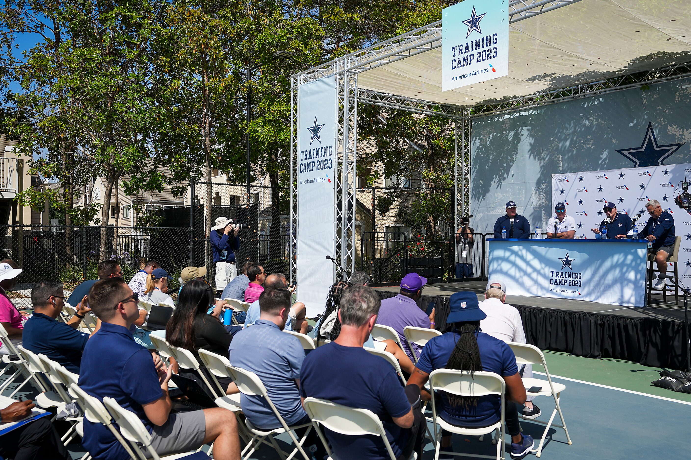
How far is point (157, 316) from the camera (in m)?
5.043
